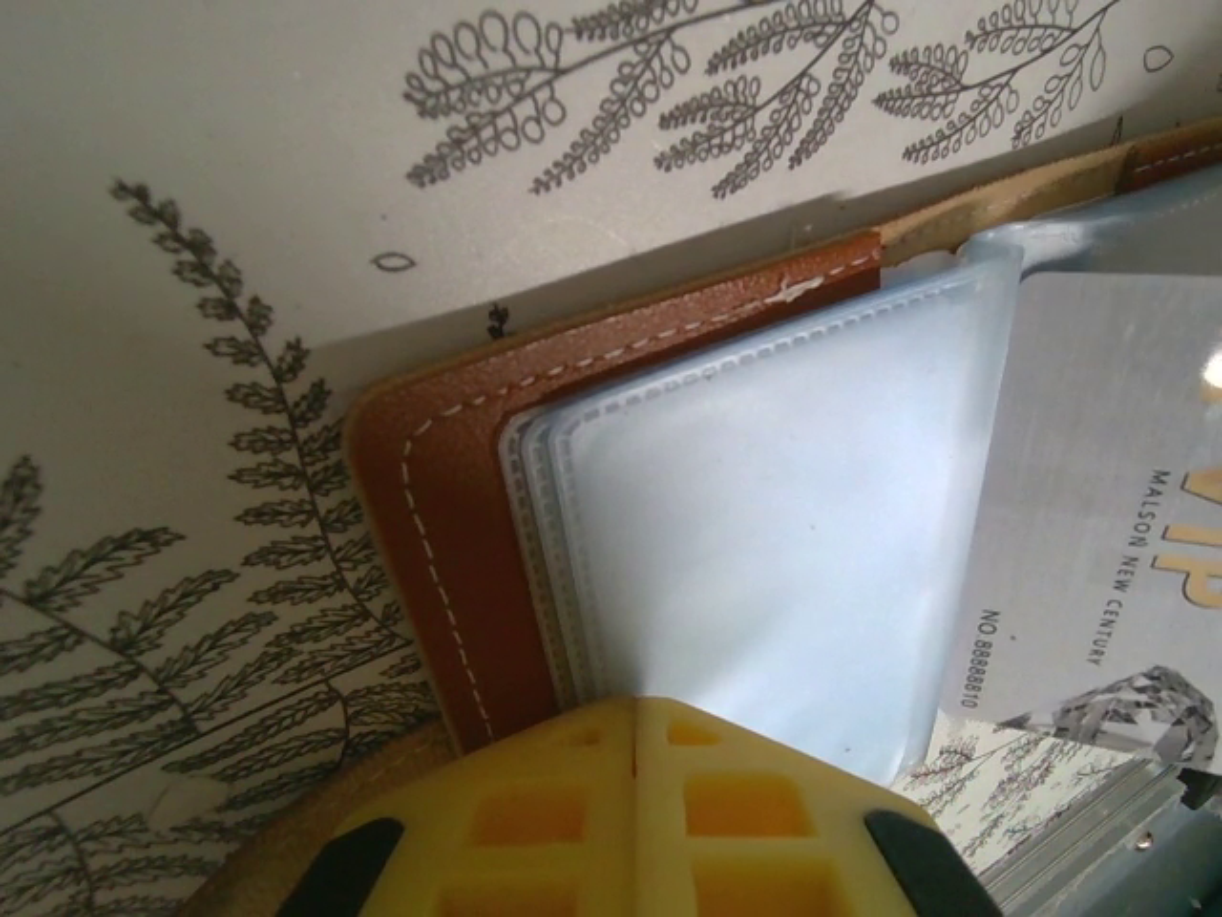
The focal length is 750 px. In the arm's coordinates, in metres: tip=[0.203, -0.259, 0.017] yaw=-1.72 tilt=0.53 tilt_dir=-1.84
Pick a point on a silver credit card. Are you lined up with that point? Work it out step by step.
Silver credit card: at (1108, 478)
Where the gripper would land: (606, 697)
Offset right in the picture ≈ 0.066 m
Offset up in the picture ≈ 0.023 m
Picture right, in the arm's axes = (cos(yaw), sin(yaw)) = (cos(-1.72), sin(-1.72)) = (-0.149, -0.989)
Picture up, in the arm's axes = (-sin(yaw), cos(yaw)) = (0.989, -0.149)
Move = offset right · picture right + offset up · picture up = 0.066 · (-0.149, -0.989) + 0.023 · (0.989, -0.149) = (0.013, -0.069) m
New position = tip + move = (0.203, -0.259) + (0.013, -0.069) = (0.216, -0.328) m
Distance to move = √(0.013² + (-0.069)²) = 0.070 m
Lined up (within 0.02 m)? 0.070 ≥ 0.02, so no
